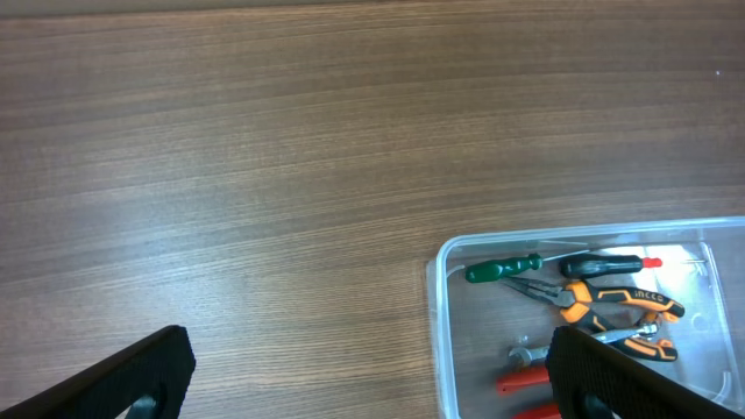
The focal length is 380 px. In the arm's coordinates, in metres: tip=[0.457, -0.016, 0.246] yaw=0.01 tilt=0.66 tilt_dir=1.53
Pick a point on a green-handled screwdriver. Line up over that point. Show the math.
Green-handled screwdriver: pixel (487, 271)
Spot straight below the gripper: (359, 304)
Offset right in the image ≈ 0.114 m
Offset up in the image ≈ 0.030 m
Image right, in the arm's axes = (cos(yaw), sin(yaw)) = (cos(0.01), sin(0.01)) = (1.000, 0.010)
Image up, in the arm's axes = (-sin(yaw), cos(yaw)) = (-0.010, 1.000)
Move = offset right × image right + offset up × image up = 0.114 × (1.000, 0.010) + 0.030 × (-0.010, 1.000) = (0.114, 0.031) m
Goal = tip + move = (0.457, -0.016) + (0.114, 0.031) = (0.571, 0.015) m
Length of the move = √(0.114² + 0.031²) = 0.118 m
Lined up already (within 0.02 m)? 0.118 ≥ 0.02, so no
